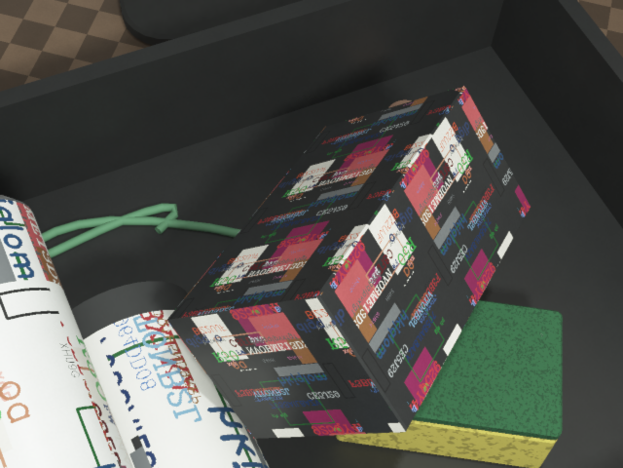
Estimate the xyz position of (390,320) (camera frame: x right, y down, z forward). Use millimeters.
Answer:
(27, 30, 382)

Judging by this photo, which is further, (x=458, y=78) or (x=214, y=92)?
(x=458, y=78)

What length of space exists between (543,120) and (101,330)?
27.9cm

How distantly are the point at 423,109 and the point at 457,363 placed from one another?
10.9 cm

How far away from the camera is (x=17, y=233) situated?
40.0 centimetres

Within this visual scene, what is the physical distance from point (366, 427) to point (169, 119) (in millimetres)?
221

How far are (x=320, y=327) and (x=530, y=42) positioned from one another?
0.28m

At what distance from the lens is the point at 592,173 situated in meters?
0.57

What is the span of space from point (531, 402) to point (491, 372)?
2.0cm

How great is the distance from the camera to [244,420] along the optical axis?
0.42 metres

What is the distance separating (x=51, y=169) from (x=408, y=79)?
0.655ft

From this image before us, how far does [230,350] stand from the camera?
1.309ft

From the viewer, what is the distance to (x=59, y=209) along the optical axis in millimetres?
547

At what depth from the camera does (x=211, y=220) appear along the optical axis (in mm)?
549

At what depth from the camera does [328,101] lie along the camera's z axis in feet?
1.95

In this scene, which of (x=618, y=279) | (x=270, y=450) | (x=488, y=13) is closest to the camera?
(x=270, y=450)

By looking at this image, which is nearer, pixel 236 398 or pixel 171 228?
pixel 236 398

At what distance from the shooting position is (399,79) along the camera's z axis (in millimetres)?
606

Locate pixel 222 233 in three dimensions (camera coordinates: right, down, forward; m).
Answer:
(-0.044, 0.000, 0.542)

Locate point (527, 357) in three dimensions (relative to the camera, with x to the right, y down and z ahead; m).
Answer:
(0.092, 0.053, 0.474)

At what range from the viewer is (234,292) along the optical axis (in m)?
0.39

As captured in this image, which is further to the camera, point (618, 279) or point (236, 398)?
point (618, 279)

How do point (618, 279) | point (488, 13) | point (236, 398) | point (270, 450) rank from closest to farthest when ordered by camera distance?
point (236, 398) → point (270, 450) → point (618, 279) → point (488, 13)
